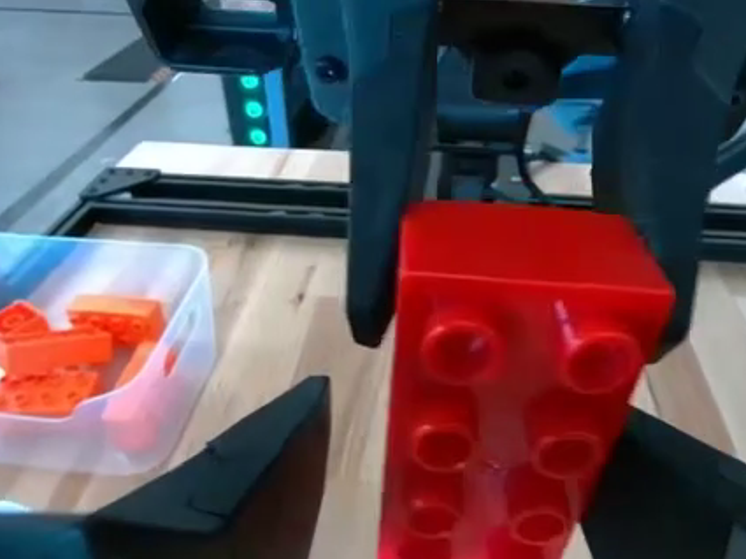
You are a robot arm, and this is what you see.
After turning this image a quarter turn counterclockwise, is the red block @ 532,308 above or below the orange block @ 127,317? above
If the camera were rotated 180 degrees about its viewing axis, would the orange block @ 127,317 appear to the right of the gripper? yes
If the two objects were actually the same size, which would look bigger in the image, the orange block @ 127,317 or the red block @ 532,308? the red block
